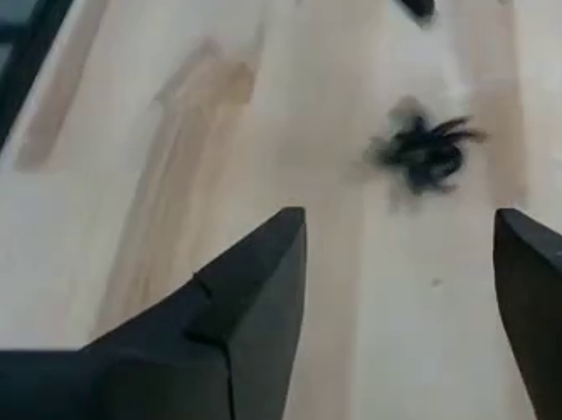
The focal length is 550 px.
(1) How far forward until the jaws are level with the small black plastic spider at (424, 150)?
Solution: 2.2in or so.
